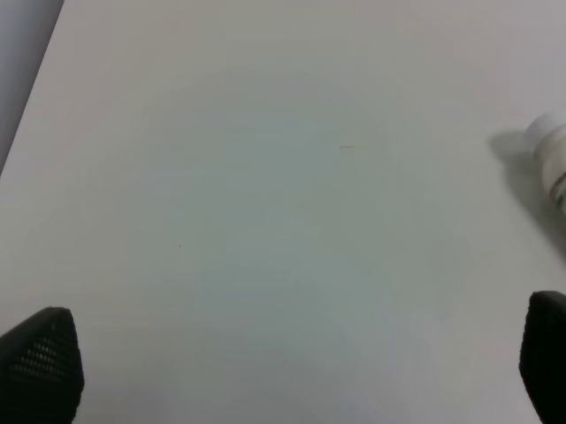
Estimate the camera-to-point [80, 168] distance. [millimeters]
about 460mm

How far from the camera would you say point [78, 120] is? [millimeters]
about 490mm

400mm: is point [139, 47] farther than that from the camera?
yes

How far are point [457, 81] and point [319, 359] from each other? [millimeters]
about 285mm

